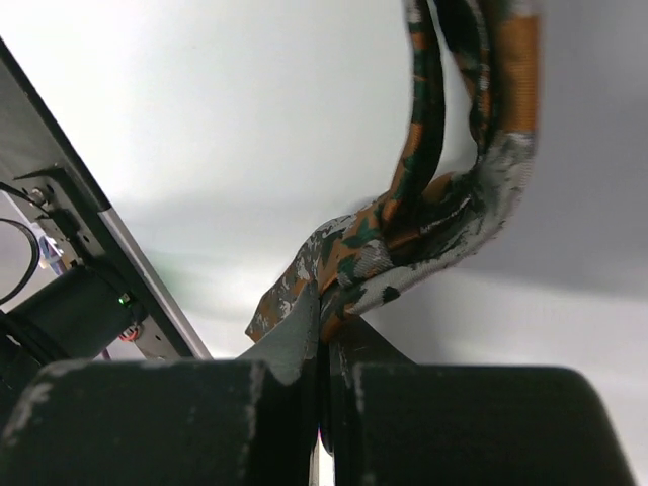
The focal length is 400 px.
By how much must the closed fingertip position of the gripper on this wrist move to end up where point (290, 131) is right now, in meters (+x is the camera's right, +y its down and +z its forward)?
(-0.013, -0.061, 0.007)

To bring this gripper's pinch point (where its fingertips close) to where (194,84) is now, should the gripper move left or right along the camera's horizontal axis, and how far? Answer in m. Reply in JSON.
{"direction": "left", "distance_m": 0.053}

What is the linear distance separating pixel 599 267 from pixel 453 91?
75 millimetres

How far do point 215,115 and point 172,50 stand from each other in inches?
1.17

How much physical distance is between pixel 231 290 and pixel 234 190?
7.8cm

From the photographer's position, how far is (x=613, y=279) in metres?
0.129

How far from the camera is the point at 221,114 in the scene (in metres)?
0.169

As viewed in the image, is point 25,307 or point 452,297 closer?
point 452,297

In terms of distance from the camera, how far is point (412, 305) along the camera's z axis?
0.588 ft

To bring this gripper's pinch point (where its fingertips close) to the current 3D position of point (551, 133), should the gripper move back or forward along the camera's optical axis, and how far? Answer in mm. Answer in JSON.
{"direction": "back", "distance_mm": 37}

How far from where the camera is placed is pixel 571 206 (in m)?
0.121

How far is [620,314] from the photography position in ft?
0.440

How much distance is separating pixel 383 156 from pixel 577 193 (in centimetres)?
6.3

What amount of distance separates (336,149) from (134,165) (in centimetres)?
13.1

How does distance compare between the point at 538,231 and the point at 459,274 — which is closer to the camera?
the point at 538,231

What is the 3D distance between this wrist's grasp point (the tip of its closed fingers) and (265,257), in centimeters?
7.0

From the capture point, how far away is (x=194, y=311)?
288 mm

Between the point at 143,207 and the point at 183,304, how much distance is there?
3.26 inches

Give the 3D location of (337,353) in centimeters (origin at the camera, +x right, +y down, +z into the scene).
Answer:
(0.3, 2.3, 8.3)

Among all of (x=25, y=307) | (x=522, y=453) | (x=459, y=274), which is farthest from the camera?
(x=25, y=307)

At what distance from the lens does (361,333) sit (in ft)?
0.310

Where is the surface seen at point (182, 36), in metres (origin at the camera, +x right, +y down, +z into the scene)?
(-0.056, -0.081, 0.155)

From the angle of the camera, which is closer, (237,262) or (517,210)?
(517,210)

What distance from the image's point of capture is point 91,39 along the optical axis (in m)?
0.180

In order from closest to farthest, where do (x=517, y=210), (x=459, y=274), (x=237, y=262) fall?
(x=517, y=210), (x=459, y=274), (x=237, y=262)

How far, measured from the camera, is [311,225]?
182 mm

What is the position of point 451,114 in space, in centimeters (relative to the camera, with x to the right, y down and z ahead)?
(3.9, -3.9, 12.1)
